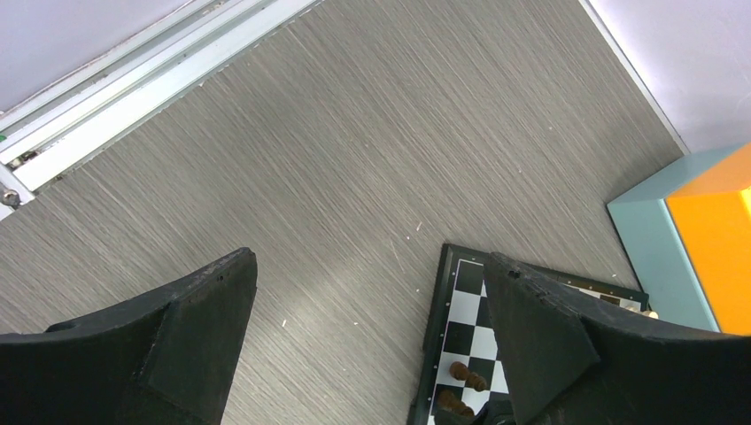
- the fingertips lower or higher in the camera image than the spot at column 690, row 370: higher
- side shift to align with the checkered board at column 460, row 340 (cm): right 9.0
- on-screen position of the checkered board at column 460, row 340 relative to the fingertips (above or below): below
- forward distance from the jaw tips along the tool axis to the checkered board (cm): 7.1
